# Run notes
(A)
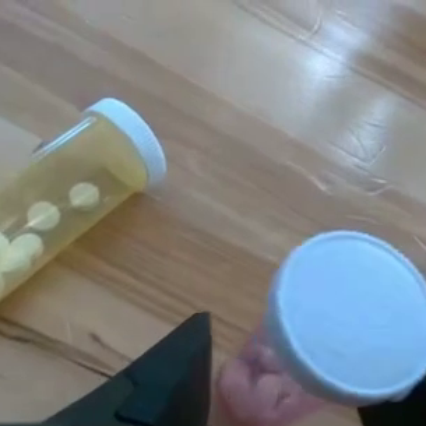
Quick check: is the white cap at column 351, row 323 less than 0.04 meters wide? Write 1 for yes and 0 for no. 1
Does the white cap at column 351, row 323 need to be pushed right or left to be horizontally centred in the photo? left
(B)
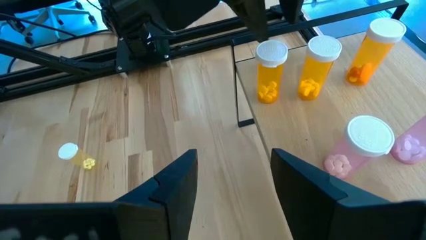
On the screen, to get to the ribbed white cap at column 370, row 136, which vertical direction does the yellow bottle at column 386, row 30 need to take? down
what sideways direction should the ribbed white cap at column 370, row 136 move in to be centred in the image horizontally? left
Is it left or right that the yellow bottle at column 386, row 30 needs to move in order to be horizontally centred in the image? left
